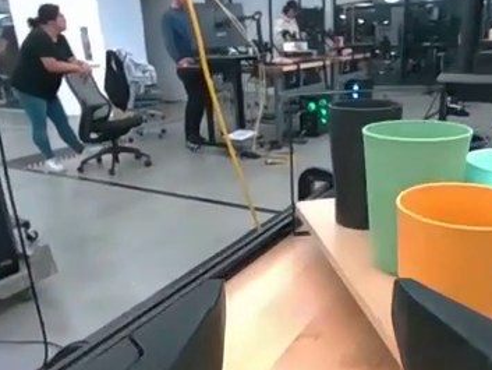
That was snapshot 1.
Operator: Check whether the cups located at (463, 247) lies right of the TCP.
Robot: yep
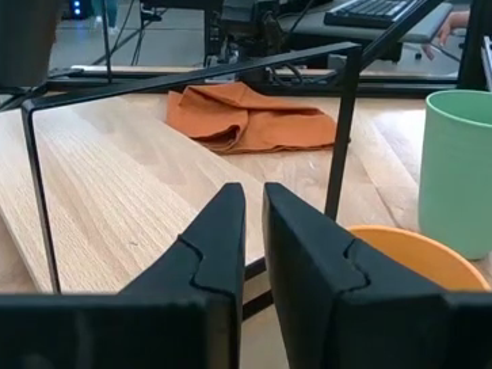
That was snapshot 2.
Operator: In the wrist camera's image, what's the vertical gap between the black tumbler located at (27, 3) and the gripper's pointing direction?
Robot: Should be 2.6 cm up.
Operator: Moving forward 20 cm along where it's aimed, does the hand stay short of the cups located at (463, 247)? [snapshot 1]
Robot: nope
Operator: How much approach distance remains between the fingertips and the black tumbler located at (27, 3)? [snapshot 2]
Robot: The black tumbler located at (27, 3) is 34.2 cm ahead.
